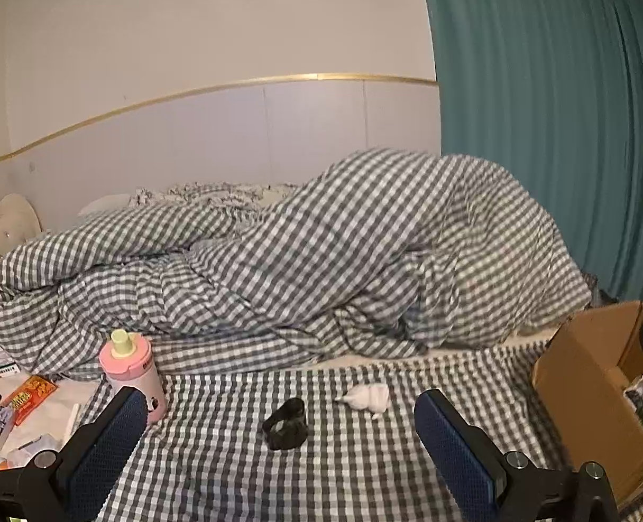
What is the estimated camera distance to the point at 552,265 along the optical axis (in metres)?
0.543

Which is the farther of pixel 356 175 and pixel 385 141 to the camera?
pixel 385 141

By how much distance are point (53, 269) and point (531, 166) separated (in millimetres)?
1968

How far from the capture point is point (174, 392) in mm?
489

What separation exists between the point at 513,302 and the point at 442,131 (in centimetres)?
107.2

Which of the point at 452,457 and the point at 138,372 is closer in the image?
the point at 452,457

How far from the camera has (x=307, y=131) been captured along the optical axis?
1.237m

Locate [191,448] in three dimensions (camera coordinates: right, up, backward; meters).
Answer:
(-0.182, -0.266, -0.383)

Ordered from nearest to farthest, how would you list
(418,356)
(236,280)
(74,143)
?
(236,280), (418,356), (74,143)

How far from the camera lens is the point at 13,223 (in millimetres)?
1005

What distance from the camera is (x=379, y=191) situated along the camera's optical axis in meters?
0.489

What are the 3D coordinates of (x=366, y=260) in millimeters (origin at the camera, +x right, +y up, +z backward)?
(68, 1, -496)

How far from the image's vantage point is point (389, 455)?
372mm

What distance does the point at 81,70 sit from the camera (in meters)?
0.982

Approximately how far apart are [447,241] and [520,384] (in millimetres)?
278

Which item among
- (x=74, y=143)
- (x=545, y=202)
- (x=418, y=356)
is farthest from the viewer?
(x=545, y=202)

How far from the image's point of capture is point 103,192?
1.214 metres

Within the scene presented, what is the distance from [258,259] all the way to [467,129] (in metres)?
1.318

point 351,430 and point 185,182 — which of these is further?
point 185,182

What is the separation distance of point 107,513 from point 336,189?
1.856ft

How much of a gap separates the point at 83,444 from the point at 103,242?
539 millimetres

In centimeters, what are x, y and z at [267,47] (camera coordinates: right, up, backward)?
(-18.2, 86.0, -108.6)

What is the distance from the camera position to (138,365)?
1.267 feet
